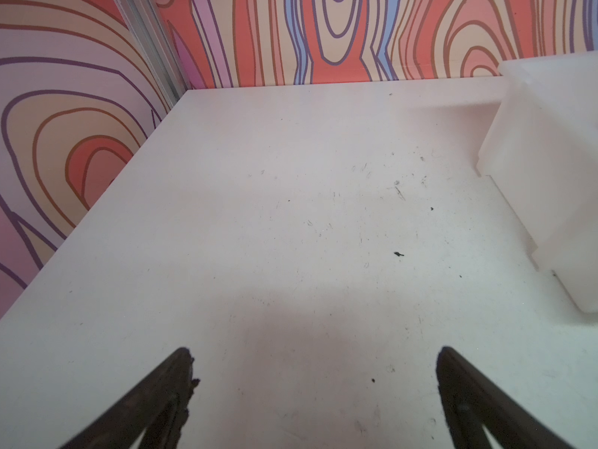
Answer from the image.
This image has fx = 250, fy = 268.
the surface at <369, 232> vs the surface at <101, 55> farther: The surface at <101, 55>.
z offset the surface at <478, 288> from the surface at <503, 366>: 27 mm.
viewer distance to the surface at <119, 37>: 354 mm.
nearest pick (the surface at <415, 61>, the surface at <144, 293>): The surface at <144, 293>.
straight-line distance the surface at <119, 37> to the surface at <144, 293>: 348 mm.
the surface at <415, 61>–the surface at <478, 288> distance: 337 mm.
